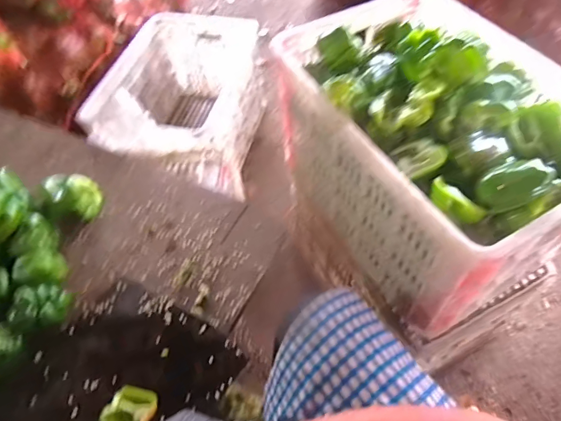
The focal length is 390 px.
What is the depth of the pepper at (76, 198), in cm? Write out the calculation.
Edges: (40, 199), (103, 199)
True span ≈ 11.6 cm
Span in the image = 103 - 40 = 63 px
Distance = focal length * true span / span in the image = 390 * 11.6 / 63 = 71.8 cm
